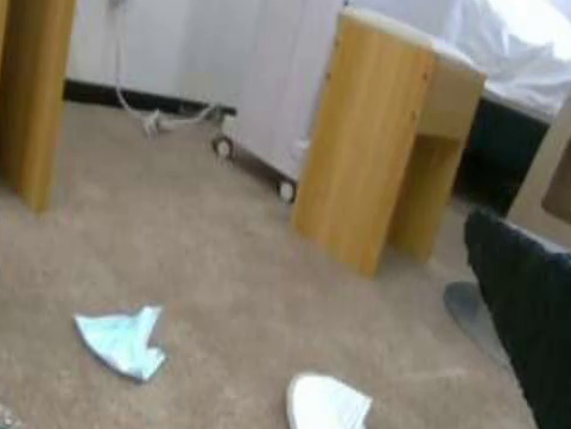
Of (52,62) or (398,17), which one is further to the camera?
(398,17)

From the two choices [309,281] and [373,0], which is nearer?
[309,281]

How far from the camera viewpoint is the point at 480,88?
1513mm

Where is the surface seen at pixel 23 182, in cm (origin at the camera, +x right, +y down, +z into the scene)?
(-48.1, -4.4, 99.5)

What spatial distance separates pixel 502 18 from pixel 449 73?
1290 mm

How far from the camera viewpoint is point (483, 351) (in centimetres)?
123.3

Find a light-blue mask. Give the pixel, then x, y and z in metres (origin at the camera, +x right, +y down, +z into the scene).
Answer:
(125, 340), at (-0.211, 0.125, 0.731)

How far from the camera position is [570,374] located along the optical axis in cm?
10.5

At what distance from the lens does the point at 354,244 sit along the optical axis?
1356mm

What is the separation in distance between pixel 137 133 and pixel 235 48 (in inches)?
25.54

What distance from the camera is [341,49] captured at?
53.92 inches

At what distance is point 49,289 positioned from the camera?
2.604ft

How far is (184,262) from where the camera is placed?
105.0 centimetres

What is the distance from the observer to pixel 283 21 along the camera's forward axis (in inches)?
64.52

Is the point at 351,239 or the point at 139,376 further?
the point at 351,239

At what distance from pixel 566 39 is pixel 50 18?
201.8 cm

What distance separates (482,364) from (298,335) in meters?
0.402

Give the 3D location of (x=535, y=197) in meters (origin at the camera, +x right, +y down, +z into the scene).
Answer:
(0.746, -0.035, 1.903)
